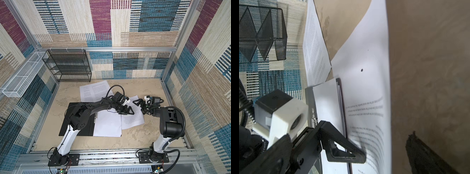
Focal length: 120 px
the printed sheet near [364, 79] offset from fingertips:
right by 24 millimetres, up by 7 millimetres, forward by 83 millimetres
